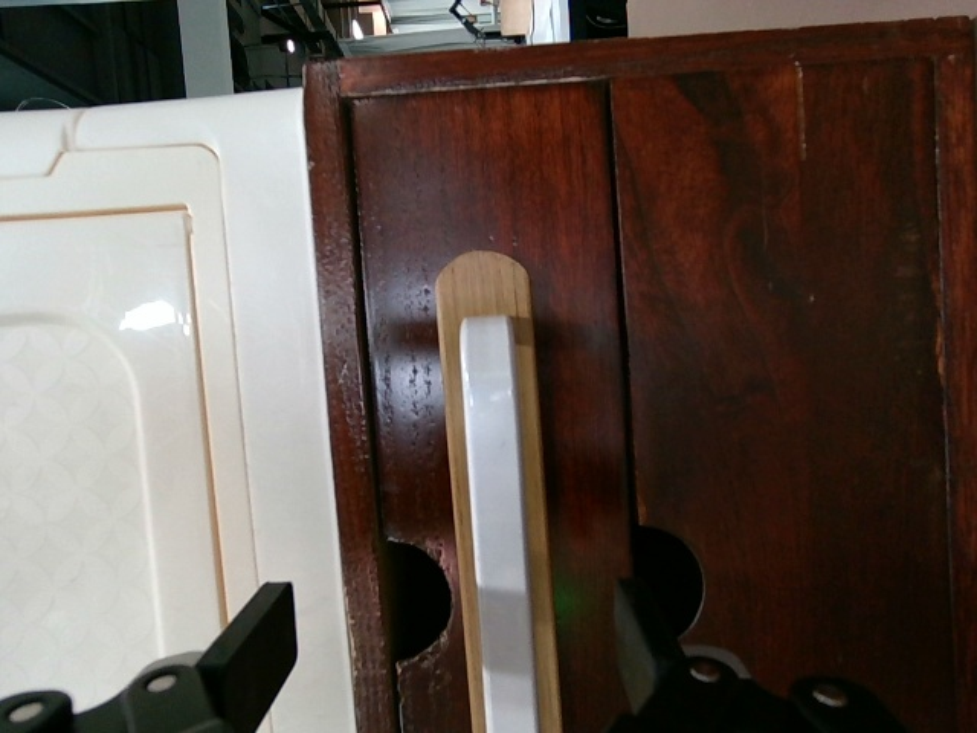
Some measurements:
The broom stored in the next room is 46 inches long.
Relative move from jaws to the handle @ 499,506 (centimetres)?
The fingertips need to go 1.4 cm right, 1.8 cm up and 0.2 cm back.
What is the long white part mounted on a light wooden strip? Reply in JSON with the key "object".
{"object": "handle"}
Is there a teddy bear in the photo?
No, there is no teddy bear in the photo.
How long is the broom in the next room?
46 inches
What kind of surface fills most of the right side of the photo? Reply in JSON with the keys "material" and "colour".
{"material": "wood", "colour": "dark reddish brown"}
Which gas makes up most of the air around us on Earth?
Nitrogen
